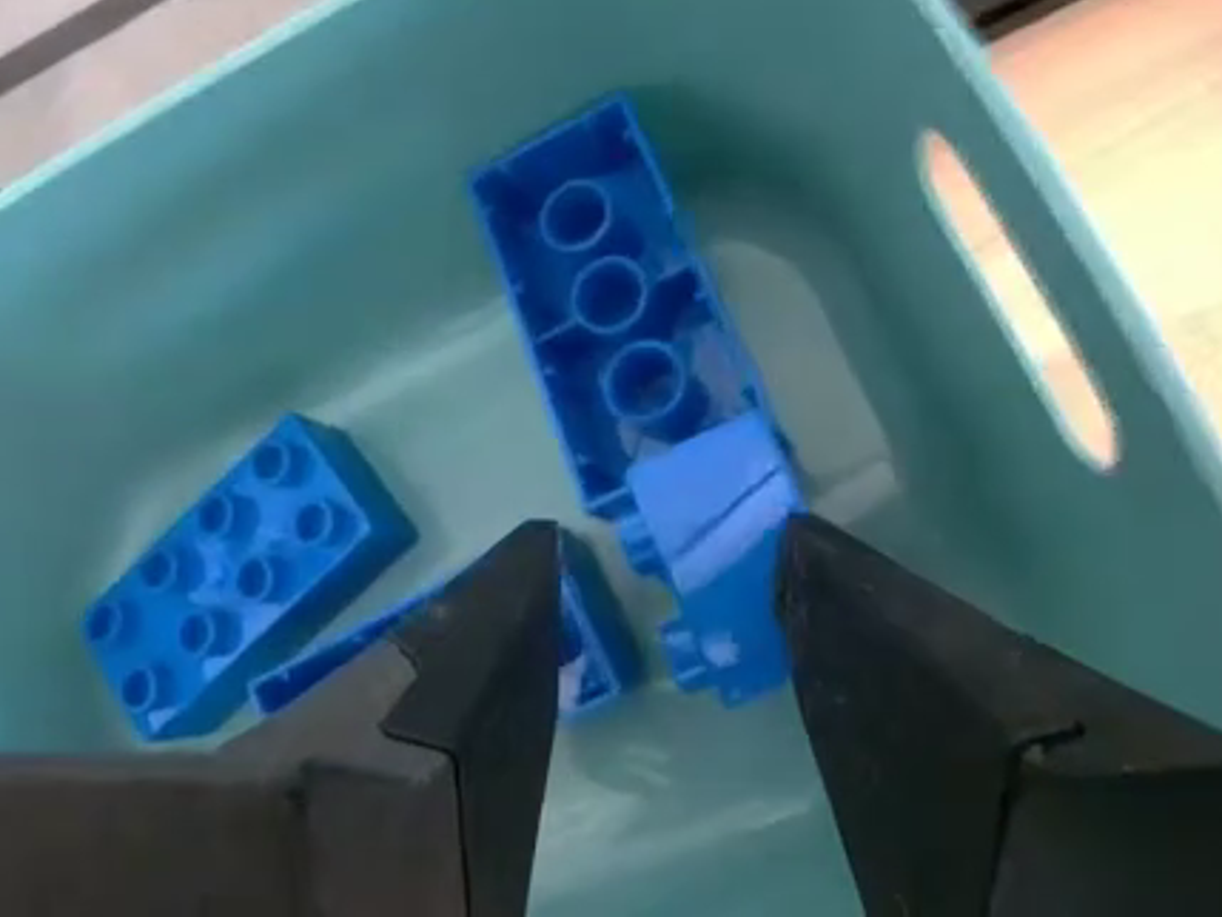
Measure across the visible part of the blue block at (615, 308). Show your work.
Actual size ≈ 2.8 cm
Endpoints: (532, 347), (702, 268)
Size in the image = sqrt((702 - 532)^2 + (347 - 268)^2) = 187 px
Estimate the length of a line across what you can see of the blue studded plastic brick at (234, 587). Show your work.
Actual size ≈ 6.5 cm
Endpoints: (117, 700), (367, 462)
Size in the image = sqrt((367 - 117)^2 + (700 - 462)^2) = 345 px
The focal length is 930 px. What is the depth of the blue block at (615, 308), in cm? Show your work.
Depth = focal length * actual size / size in the image = 930 * 2.8 / 187 = 13.9 cm
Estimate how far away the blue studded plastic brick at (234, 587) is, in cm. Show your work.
Depth = focal length * actual size / size in the image = 930 * 6.5 / 345 = 17.5 cm
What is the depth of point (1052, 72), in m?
0.157
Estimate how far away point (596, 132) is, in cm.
14.7
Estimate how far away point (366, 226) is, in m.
0.163
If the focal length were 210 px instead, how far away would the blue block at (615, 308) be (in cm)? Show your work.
Depth = focal length * actual size / size in the image = 210 * 2.8 / 187 = 3.1 cm
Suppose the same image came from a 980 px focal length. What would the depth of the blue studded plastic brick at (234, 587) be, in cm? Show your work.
Depth = focal length * actual size / size in the image = 980 * 6.5 / 345 = 18.5 cm
